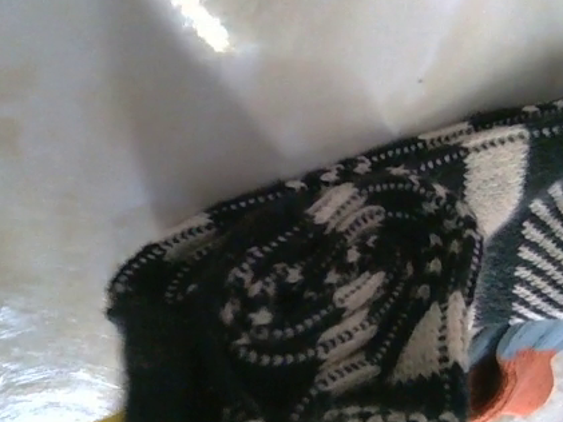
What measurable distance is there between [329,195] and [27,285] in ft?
0.158

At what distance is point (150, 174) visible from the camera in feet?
0.248

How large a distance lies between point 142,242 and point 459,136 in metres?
0.056

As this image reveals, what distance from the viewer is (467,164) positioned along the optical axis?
3.54 inches

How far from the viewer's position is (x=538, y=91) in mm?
108

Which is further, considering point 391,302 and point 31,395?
point 31,395

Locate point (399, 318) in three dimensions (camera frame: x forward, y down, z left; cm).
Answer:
(7.4, 1.5, -1.7)

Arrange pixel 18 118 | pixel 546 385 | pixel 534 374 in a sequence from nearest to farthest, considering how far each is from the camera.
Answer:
1. pixel 18 118
2. pixel 534 374
3. pixel 546 385

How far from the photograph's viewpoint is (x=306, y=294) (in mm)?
76

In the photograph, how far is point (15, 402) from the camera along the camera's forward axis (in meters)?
0.097

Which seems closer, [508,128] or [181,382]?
[181,382]

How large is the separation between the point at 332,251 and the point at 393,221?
0.036 ft

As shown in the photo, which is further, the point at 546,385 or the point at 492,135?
the point at 546,385

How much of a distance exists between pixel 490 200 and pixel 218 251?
0.051 meters

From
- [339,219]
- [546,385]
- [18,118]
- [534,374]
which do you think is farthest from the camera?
[546,385]

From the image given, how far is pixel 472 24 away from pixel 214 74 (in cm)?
4.5

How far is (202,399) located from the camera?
6.4cm

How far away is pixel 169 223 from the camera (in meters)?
0.084

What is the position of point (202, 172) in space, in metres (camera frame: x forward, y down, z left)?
(0.080, -0.006, 0.012)

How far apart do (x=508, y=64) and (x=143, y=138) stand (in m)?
0.068

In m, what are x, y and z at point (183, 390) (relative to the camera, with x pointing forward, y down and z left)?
(0.064, 0.022, 0.012)

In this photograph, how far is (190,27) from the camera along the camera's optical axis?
6.3 cm

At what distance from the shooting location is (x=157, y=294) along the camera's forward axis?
0.078 meters
